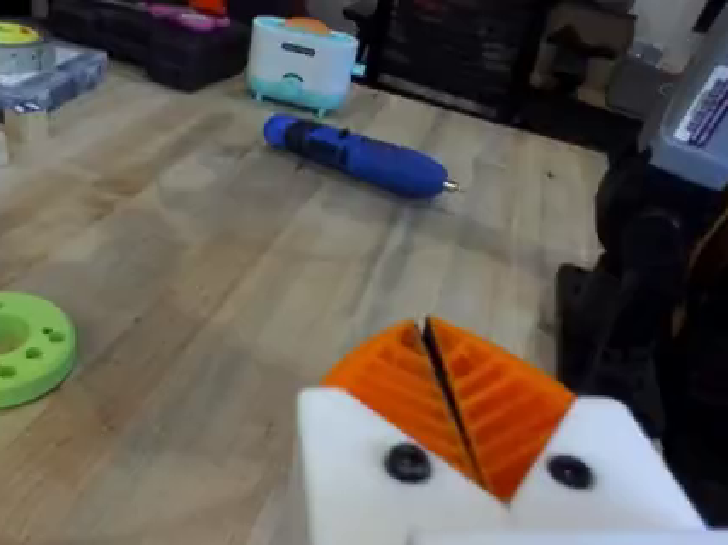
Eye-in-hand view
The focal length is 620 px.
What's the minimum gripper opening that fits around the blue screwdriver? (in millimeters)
42 mm.
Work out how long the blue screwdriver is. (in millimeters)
210 mm.
